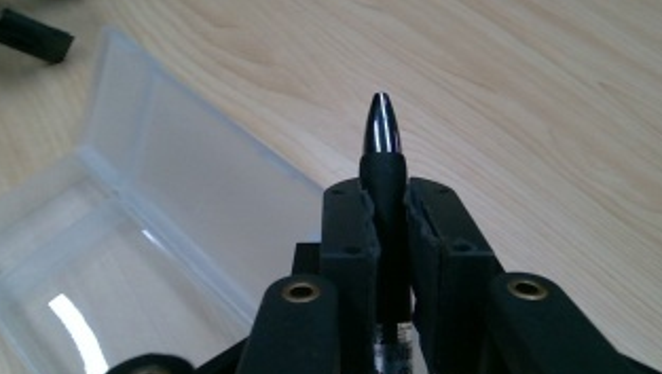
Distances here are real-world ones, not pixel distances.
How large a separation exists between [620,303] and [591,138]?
106mm

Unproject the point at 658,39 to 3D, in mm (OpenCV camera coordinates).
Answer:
(242, -109, 327)

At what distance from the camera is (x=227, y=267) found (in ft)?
0.754

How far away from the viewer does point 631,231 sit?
0.238 m

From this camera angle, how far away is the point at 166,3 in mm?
359

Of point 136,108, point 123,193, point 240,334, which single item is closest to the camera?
point 240,334

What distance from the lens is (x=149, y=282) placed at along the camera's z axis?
227 mm

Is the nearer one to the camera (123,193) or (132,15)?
(123,193)

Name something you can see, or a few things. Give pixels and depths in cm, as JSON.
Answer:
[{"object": "pen", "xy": [383, 157], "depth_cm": 10.7}]

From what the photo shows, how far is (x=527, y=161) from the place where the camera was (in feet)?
0.869

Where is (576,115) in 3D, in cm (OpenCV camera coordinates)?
(15.6, -4.6, 28.5)

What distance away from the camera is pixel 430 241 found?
0.081m

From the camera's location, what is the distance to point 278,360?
56 mm

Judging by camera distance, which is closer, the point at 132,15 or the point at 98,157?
the point at 98,157

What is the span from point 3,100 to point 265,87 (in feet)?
0.551

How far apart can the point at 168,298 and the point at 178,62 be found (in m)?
0.172

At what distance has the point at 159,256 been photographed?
234 mm

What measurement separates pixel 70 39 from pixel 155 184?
14.0cm
